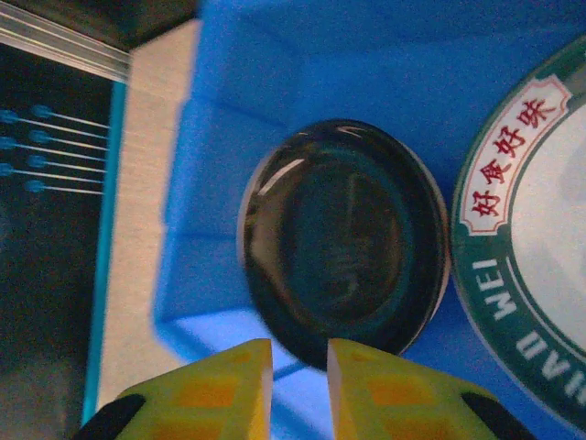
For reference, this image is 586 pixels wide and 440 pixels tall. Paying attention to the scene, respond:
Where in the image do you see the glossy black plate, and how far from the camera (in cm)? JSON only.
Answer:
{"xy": [342, 238], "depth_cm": 21.7}

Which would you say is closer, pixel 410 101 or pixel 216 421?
pixel 216 421

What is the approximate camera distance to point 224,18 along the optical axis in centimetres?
22.7

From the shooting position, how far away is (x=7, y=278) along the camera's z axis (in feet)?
1.687

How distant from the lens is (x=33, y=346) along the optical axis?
0.548 m

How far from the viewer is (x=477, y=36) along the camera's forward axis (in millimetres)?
200

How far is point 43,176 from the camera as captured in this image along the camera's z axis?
0.533 m

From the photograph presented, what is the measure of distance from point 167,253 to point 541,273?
0.715 feet

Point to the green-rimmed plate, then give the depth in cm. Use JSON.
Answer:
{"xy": [526, 265], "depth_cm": 16.6}

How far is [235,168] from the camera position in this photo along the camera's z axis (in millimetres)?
263

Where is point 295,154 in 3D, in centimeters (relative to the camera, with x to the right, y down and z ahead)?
(0.1, -4.4, 22.8)

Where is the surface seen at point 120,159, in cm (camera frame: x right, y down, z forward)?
(-26.3, -9.8, 53.8)

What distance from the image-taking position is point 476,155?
0.573 ft

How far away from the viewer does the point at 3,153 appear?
19.50 inches

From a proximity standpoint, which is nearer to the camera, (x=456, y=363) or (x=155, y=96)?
(x=456, y=363)

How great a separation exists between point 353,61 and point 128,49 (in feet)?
1.451

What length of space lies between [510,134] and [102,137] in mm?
602

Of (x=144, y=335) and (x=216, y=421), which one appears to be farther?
(x=144, y=335)

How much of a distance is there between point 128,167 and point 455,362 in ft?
1.590
